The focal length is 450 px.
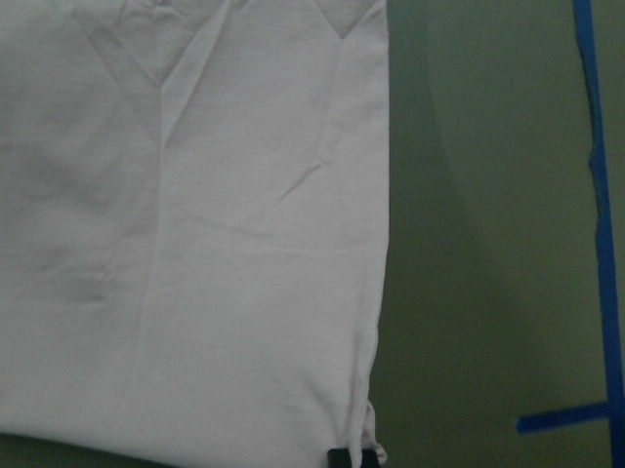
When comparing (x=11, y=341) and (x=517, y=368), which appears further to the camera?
(x=517, y=368)

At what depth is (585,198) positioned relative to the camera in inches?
9.53

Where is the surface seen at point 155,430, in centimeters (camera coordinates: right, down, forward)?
(-7.6, 9.5, 21.7)

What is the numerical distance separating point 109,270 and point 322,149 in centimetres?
12.2

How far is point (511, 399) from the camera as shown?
0.242m

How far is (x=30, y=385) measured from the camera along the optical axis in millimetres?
222

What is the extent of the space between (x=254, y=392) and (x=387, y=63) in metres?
0.174

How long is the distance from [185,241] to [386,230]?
3.94 inches

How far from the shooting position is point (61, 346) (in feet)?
0.734

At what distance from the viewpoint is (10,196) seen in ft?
0.718

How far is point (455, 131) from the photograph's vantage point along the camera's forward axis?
9.29 inches

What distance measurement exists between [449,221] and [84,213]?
185 millimetres

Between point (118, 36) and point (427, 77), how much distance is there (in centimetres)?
15.5

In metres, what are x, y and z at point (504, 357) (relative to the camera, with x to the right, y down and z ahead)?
(0.102, 0.067, 0.241)

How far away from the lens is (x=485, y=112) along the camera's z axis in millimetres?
236

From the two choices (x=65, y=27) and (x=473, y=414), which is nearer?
(x=65, y=27)

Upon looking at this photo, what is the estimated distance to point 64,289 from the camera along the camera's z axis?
0.223 m

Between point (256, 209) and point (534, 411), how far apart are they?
0.185 meters

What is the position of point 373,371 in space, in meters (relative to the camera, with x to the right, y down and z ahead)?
(0.031, 0.074, 0.237)

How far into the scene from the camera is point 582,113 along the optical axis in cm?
24.0

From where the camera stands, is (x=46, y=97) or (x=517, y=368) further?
(x=517, y=368)
